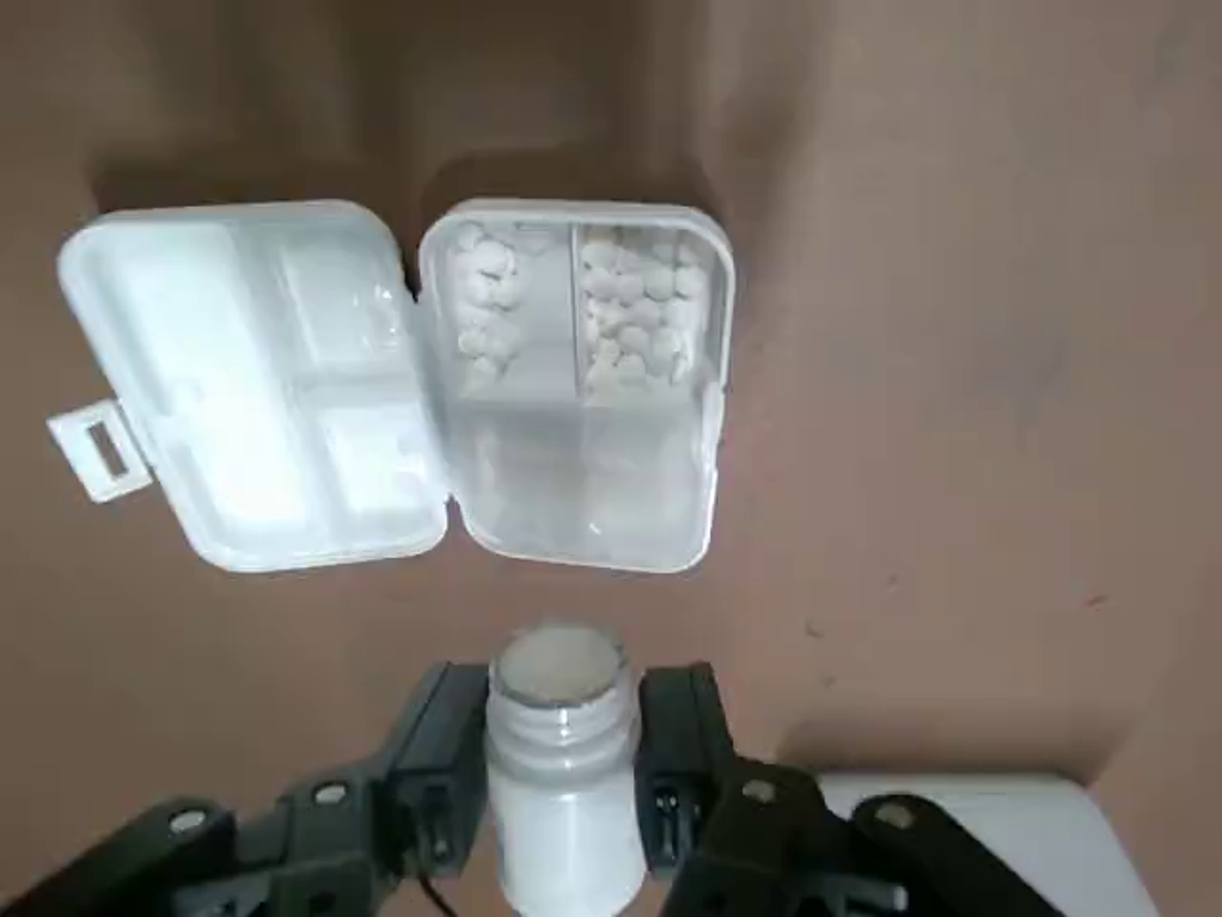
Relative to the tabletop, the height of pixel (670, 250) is 0.020m.
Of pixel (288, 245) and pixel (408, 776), pixel (408, 776) is higher.
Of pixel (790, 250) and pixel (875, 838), pixel (790, 250) is lower.
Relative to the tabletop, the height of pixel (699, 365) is 0.020m.
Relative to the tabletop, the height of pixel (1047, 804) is 0.018m.
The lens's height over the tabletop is 0.180m.
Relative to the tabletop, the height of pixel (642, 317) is 0.016m.
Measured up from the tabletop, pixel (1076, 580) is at 0.000m.
